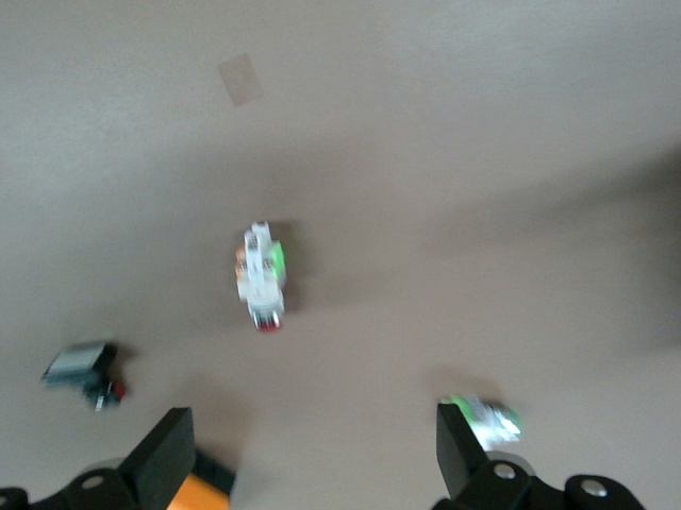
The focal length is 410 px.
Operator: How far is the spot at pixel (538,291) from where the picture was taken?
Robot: ~0.342 m
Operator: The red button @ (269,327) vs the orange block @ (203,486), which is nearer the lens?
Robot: the red button
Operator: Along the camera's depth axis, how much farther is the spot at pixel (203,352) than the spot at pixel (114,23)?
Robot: ~0.099 m
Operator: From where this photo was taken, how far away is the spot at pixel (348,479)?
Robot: ~0.430 m
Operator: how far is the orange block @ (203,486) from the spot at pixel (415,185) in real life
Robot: ~0.342 m
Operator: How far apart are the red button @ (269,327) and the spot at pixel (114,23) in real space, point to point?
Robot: ~0.238 m
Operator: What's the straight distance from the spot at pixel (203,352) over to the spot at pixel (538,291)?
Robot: ~0.296 m
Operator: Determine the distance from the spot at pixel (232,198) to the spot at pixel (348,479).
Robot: ~0.314 m
